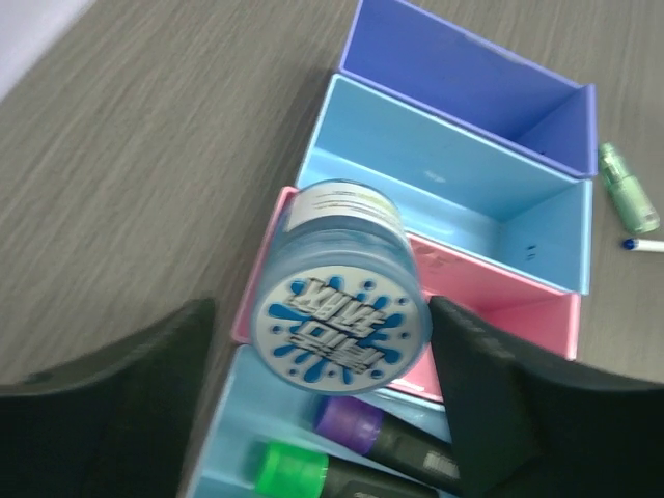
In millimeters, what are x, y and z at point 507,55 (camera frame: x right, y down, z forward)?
(113, -127, 262)

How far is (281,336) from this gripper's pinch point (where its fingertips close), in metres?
0.020

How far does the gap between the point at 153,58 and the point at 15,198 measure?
0.123 meters

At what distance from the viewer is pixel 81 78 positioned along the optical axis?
253mm

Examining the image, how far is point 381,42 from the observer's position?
0.275 meters

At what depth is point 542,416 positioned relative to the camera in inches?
2.85

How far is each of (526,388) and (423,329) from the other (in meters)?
0.066

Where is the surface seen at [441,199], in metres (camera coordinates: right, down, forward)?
(0.080, -0.038, 0.300)

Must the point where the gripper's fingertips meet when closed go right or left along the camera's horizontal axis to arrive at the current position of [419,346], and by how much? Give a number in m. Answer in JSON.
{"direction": "right", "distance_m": 0.035}

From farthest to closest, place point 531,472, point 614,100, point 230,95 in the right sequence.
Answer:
point 614,100, point 230,95, point 531,472

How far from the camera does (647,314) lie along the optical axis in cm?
33.1

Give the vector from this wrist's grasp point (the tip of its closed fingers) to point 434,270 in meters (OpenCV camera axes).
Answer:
(0.061, -0.007, 0.084)

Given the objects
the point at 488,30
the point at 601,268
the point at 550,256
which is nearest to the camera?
the point at 550,256

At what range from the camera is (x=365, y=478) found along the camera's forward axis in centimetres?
22.0

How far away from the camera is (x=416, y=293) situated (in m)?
0.138

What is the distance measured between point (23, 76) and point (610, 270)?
44.2cm

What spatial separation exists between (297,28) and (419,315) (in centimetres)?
26.3

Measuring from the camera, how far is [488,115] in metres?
0.310

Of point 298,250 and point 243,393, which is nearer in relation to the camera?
point 298,250

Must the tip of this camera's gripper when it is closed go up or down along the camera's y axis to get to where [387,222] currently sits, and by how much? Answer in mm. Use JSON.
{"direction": "up", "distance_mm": 29}

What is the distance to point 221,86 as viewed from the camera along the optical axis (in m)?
0.278

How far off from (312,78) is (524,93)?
0.152 metres

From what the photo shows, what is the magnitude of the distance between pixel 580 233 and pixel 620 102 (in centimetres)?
25.3

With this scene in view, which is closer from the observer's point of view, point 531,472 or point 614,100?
point 531,472

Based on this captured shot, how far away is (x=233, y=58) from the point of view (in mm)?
287

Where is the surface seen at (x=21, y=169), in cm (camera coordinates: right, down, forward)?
(-17.7, -4.6, 22.9)

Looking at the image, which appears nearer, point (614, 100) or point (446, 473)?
point (446, 473)
